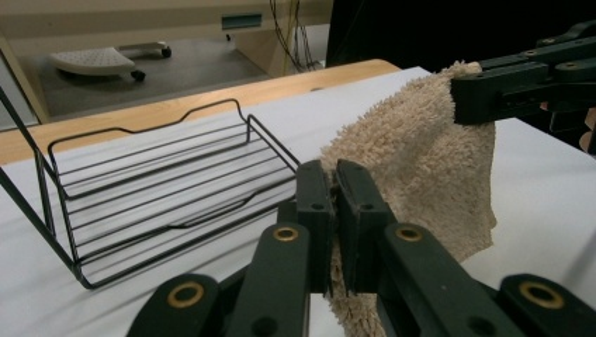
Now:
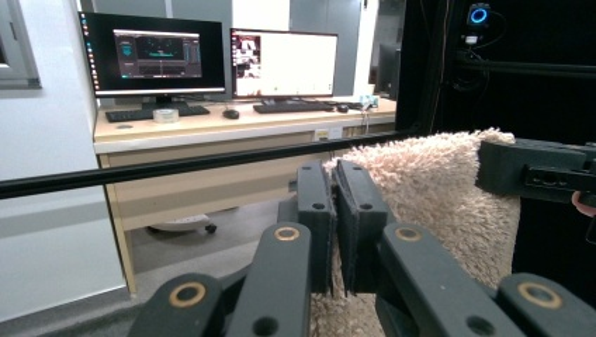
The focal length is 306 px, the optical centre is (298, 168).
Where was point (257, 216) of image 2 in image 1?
[192, 67]
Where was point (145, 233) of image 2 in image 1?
[57, 78]
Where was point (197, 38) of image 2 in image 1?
out of view
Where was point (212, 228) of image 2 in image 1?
[140, 75]
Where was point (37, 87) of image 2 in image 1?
out of view
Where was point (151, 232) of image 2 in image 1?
[64, 77]
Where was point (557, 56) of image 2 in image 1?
out of view
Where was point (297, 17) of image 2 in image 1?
out of view
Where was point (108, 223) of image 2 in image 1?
out of view
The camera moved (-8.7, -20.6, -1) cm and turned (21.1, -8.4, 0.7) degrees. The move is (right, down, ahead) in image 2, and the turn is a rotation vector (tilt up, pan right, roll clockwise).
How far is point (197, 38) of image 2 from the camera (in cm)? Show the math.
In image 1: out of view, so can't triangulate
Depth ≈ 148.5 cm
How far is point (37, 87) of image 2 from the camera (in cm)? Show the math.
In image 1: out of view, so can't triangulate
Depth ≈ 92.3 cm
